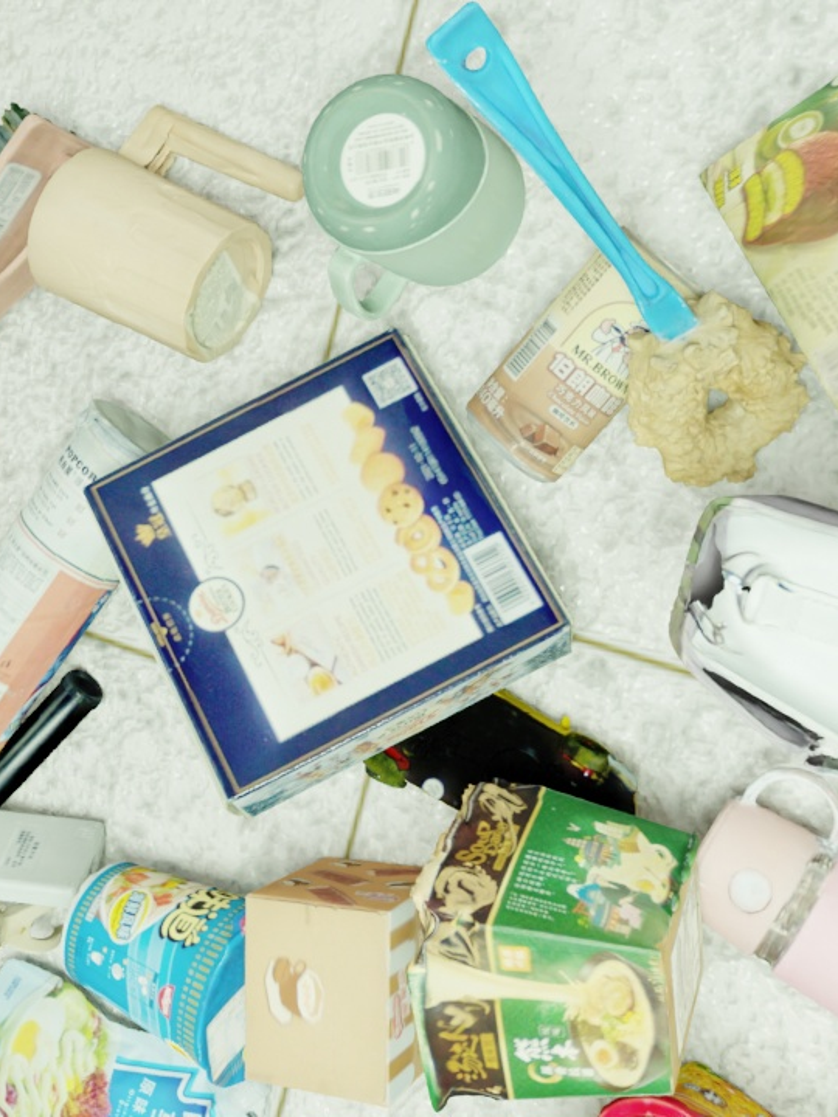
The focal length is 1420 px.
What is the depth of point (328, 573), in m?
0.672
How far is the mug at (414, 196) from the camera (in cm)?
68.9
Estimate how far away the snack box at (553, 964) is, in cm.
61.9
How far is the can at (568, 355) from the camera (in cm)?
67.6
